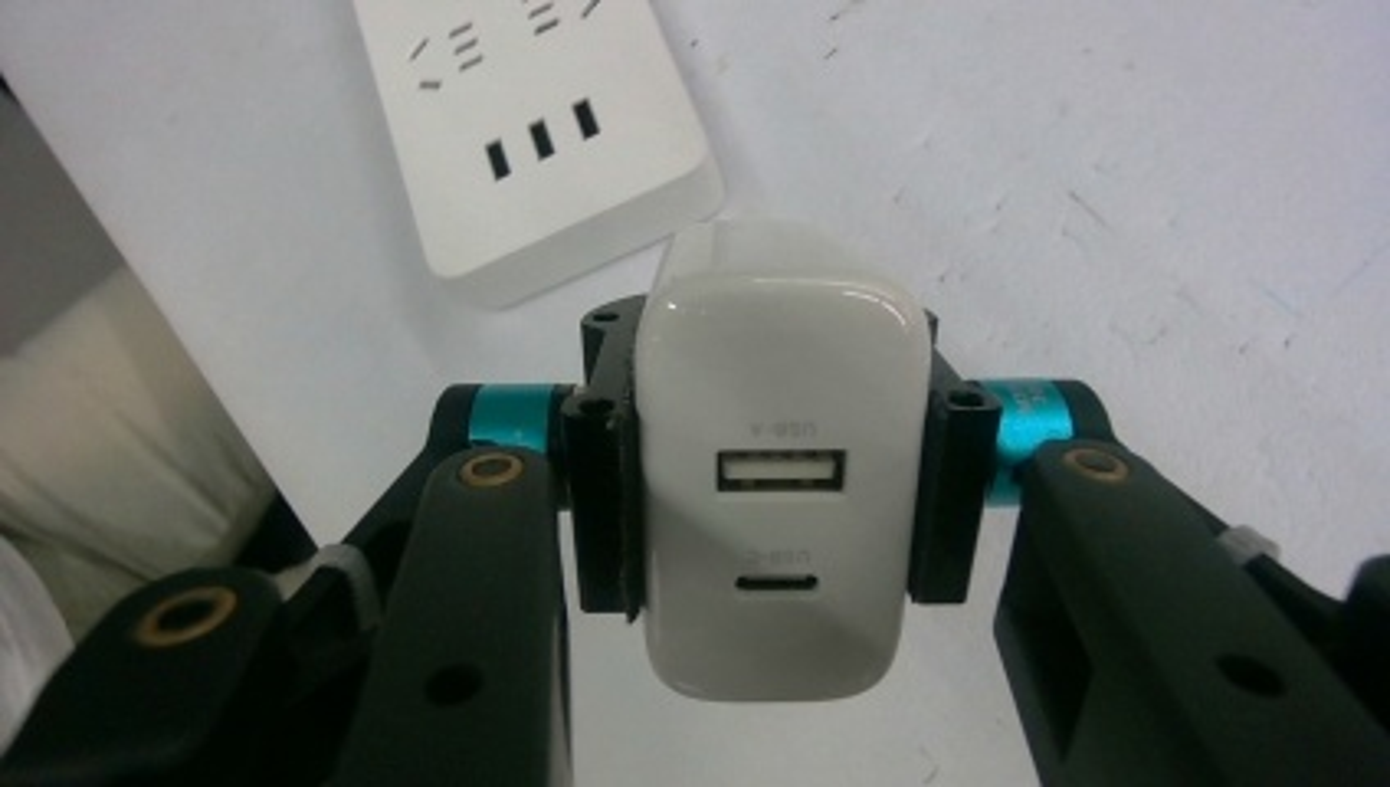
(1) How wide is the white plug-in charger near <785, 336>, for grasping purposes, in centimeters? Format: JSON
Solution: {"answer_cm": 3.3}
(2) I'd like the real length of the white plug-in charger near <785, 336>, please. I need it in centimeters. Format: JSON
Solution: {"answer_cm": 6.5}
